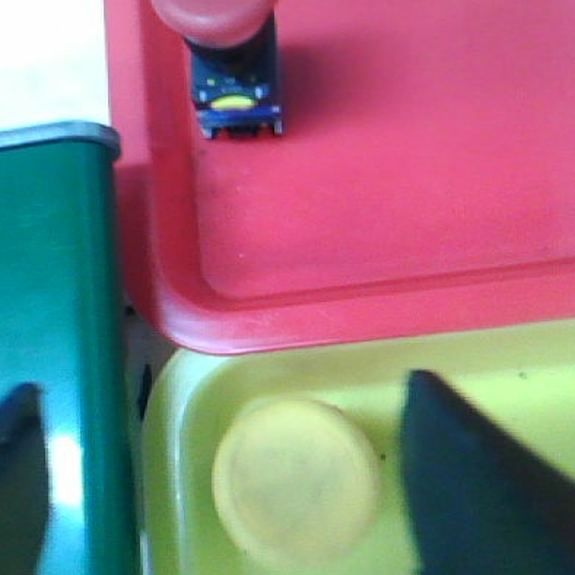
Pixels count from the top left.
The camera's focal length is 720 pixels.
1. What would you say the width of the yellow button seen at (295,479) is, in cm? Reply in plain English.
The yellow button seen at (295,479) measures 3.8 cm across.
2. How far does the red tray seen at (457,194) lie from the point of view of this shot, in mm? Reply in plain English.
Measured from the camera, the red tray seen at (457,194) is 256 mm away.
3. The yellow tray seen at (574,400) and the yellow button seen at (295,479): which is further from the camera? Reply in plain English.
Between the yellow tray seen at (574,400) and the yellow button seen at (295,479), the object deeper in the scene is the yellow tray.
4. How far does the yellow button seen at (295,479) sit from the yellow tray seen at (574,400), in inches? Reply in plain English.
The vector from the yellow tray seen at (574,400) to the yellow button seen at (295,479) has a length of 4.7 in.
